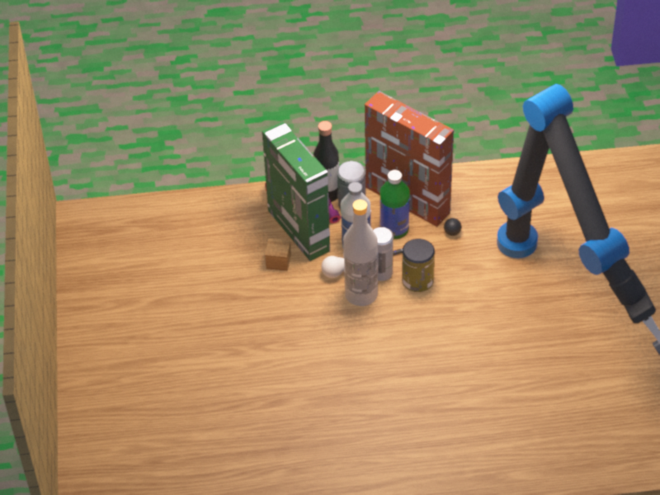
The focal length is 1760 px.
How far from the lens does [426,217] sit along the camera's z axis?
4136 millimetres

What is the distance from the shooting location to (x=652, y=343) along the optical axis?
375.1 centimetres

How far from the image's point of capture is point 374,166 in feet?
13.580

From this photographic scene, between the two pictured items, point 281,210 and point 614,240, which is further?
point 281,210

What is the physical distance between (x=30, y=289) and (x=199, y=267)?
61.5cm

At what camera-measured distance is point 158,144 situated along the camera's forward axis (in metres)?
5.629

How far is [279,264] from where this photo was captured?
404.5 cm

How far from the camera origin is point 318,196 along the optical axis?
3.930 m

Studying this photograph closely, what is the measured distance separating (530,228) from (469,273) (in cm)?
17.4

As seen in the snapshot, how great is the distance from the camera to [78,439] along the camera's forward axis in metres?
3.768

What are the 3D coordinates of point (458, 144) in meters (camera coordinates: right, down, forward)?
(0.409, -0.327, 5.597)

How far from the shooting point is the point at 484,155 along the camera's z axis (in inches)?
219.05

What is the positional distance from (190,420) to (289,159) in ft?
2.033

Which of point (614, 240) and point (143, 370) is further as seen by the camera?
point (143, 370)

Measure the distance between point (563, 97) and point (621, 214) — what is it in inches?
22.54

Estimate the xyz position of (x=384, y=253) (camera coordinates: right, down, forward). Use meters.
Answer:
(0.122, 0.014, 3.956)
